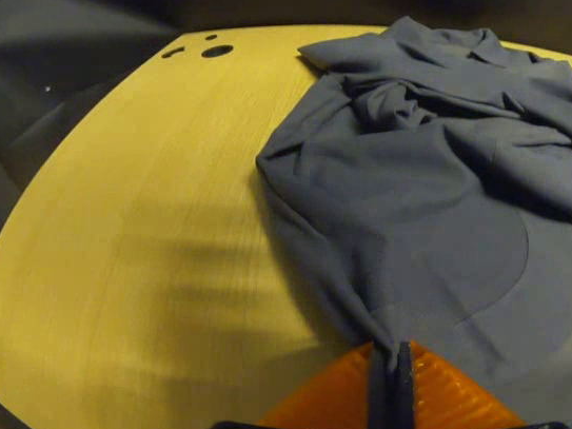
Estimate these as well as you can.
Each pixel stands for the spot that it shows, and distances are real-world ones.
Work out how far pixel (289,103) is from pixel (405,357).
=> Approximately 31.0 centimetres.
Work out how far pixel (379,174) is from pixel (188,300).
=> Approximately 16.8 centimetres.
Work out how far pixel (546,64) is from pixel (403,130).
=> Approximately 34.0 centimetres.
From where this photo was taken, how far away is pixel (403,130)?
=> Around 24.8 centimetres.
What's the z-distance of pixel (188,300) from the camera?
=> 20.9 centimetres, roughly.
